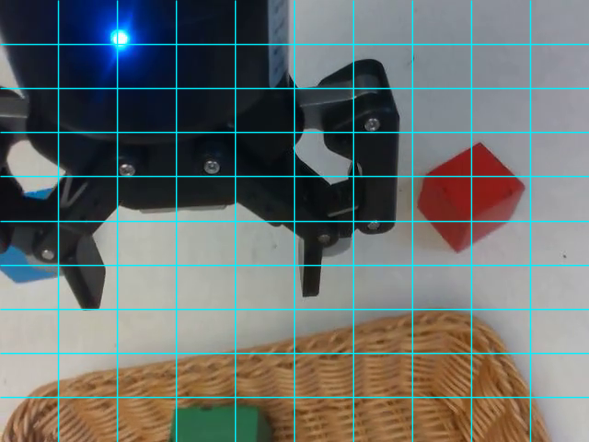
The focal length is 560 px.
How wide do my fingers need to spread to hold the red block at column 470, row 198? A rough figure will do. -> 3 inches.
